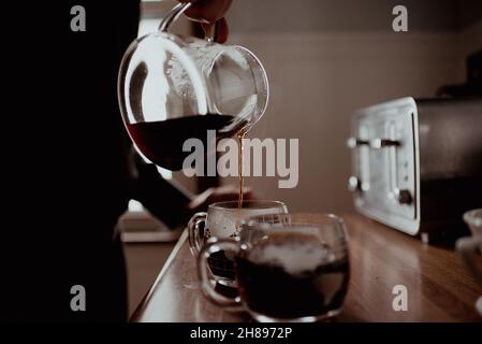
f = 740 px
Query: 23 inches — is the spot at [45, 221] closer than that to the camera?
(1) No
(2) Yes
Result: (1) No
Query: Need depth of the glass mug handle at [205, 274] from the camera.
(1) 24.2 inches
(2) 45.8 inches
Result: (1) 24.2 inches
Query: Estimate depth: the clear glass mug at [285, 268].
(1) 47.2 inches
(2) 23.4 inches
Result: (2) 23.4 inches
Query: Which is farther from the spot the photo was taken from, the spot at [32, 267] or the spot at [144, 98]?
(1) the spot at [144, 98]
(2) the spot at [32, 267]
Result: (2) the spot at [32, 267]
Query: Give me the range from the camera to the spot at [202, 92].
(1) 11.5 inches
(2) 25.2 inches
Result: (2) 25.2 inches
